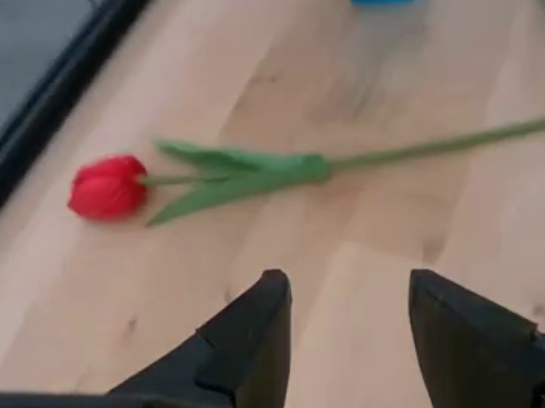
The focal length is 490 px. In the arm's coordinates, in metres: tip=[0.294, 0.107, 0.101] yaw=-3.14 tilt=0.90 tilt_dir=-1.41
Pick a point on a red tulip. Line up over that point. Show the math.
Red tulip: at (109, 186)
Where the gripper would land: (384, 394)
Offset right in the picture: about -0.135 m
Offset up in the picture: about 0.104 m
Picture right, in the arm's axes = (cos(yaw), sin(yaw)) = (cos(-3.14), sin(-3.14)) = (-1.000, -0.002)
Picture up, in the arm's axes = (-sin(yaw), cos(yaw)) = (0.002, -1.000)
Move = offset right * picture right + offset up * picture up = -0.135 * (-1.000, -0.002) + 0.104 * (0.002, -1.000) = (0.135, -0.104) m
Target = tip + move = (0.294, 0.107) + (0.135, -0.104) = (0.429, 0.003) m
Length of the move = sqrt(0.135^2 + (-0.104)^2) = 0.170 m
Already lined up (within 0.02 m)? 0.170 >= 0.02, so no
